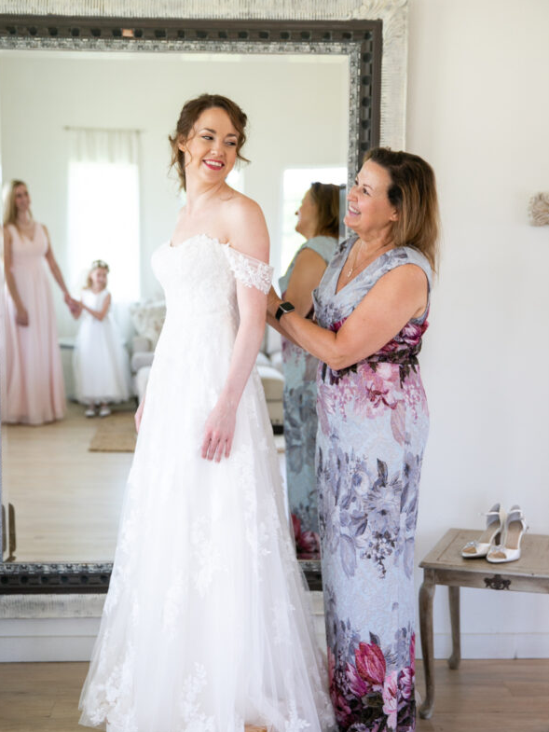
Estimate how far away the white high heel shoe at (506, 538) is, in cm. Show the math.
Opposite edges: (518, 506), (490, 563)
Physical size across the line of sight ~ 20.1 cm
Size in pixels = sqrt((518 - 490)**2 + (563 - 506)**2) = 64 px
Focal length ~ 870 px
Distance = focal length * physical size / size in pixels = 870 * 20.1 / 64 = 273.2 cm
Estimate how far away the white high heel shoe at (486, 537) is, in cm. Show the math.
Opposite edges: (500, 505), (463, 558)
Physical size across the line of sight ~ 21.0 cm
Size in pixels = sqrt((500 - 463)**2 + (558 - 505)**2) = 65 px
Distance = focal length * physical size / size in pixels = 870 * 21.0 / 65 = 281.1 cm
